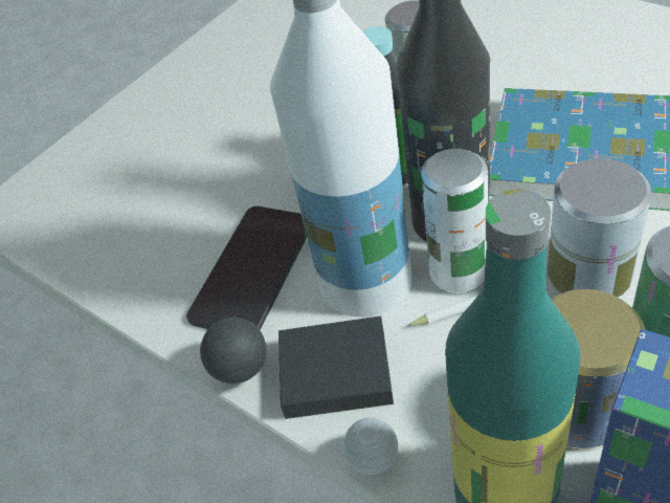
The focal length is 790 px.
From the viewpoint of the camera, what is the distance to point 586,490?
0.581 meters

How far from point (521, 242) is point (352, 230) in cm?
27.7

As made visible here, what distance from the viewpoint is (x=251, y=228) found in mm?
798

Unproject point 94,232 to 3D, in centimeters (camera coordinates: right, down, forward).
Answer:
(-25.6, -2.1, 84.0)

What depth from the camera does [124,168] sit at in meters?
0.904

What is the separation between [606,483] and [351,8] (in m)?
0.746

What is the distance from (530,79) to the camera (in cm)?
90.5

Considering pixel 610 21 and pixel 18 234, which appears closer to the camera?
pixel 18 234

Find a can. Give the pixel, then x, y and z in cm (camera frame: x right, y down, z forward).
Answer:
(455, 218), at (9.8, -2.7, 64.0)

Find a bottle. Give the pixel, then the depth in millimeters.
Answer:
(511, 366), 416 millimeters

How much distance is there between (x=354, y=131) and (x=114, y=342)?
151.0 centimetres

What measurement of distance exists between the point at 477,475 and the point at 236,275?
0.339 m

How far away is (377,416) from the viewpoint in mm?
647

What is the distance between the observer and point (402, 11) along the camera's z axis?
2.603 feet

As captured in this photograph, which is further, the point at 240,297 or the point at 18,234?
the point at 18,234

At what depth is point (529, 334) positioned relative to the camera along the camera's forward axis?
0.408 meters

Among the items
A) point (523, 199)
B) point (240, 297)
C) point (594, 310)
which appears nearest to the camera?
point (523, 199)

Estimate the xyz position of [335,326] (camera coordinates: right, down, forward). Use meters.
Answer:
(0.000, 0.065, 0.685)

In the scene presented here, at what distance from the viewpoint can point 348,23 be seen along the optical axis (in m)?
0.533

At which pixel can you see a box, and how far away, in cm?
(334, 368), 65.7 cm
